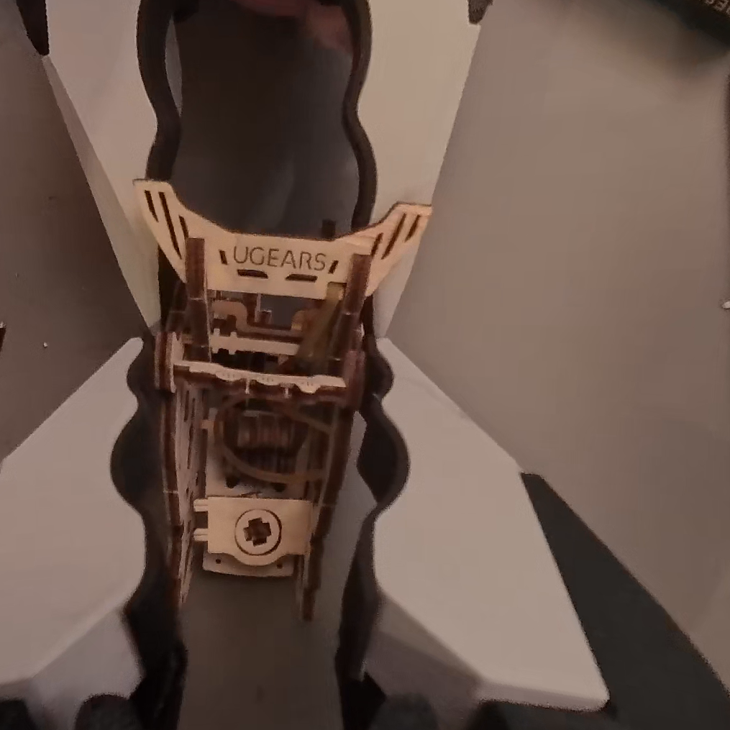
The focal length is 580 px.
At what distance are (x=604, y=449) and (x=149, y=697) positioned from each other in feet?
0.498

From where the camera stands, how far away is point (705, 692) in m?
0.068

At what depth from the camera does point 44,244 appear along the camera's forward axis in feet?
0.641

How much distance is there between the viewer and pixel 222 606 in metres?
0.167

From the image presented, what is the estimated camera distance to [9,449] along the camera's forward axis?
0.178 metres

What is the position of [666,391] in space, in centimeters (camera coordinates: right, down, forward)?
(8.1, 0.8, 18.1)

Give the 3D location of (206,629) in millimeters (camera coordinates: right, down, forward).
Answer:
(-49, 81, 165)

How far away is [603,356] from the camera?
184 mm

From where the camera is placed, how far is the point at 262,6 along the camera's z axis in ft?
0.530

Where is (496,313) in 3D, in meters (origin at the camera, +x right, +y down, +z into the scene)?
(0.037, -0.015, 0.187)

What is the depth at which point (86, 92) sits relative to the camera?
0.367 ft

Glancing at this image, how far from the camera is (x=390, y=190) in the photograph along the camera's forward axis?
12.4cm

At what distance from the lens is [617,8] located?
8.23 inches
